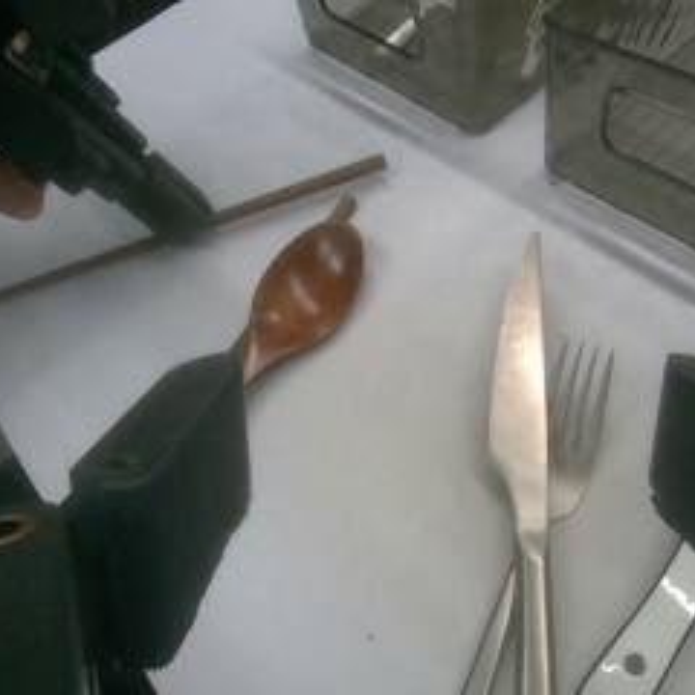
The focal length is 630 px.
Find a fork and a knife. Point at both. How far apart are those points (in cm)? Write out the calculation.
Fork: pixel (574, 406), depth ≈ 23.7 cm
Knife: pixel (519, 389), depth ≈ 22.7 cm
Difference across the image ≈ 2.4 cm
Depth difference = 23.7 − 22.7 = 1.0 cm
Straight-line distance = √(difference across the image² + depth difference²) = √(2.4² + 1.0²) = 2.6 cm
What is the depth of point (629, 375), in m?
0.24
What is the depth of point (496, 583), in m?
0.21
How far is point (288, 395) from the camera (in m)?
0.26
